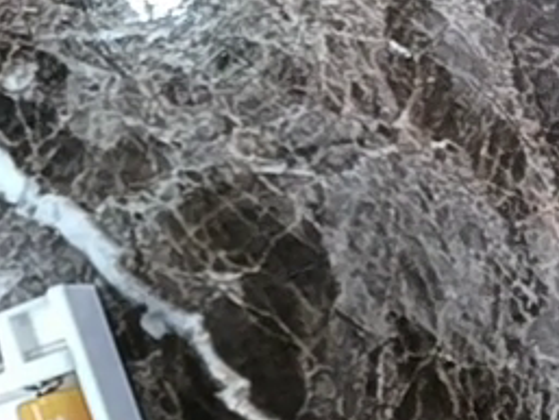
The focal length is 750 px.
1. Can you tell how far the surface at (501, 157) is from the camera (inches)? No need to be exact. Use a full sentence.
The range from the camera to the surface at (501, 157) is 5 inches.
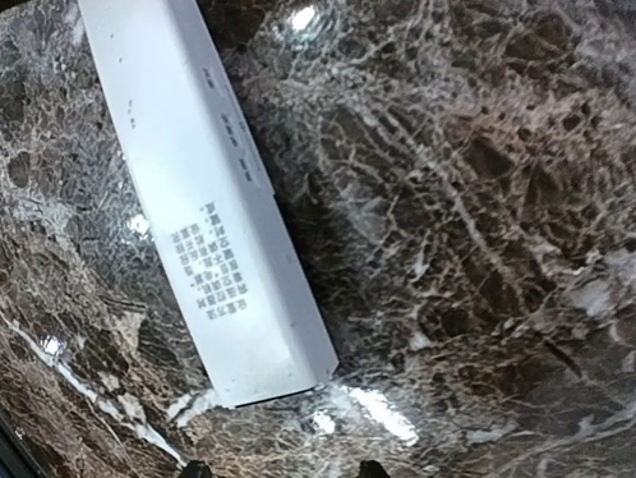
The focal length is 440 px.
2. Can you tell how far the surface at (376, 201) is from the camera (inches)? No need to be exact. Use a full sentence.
The range from the camera to the surface at (376, 201) is 5 inches.
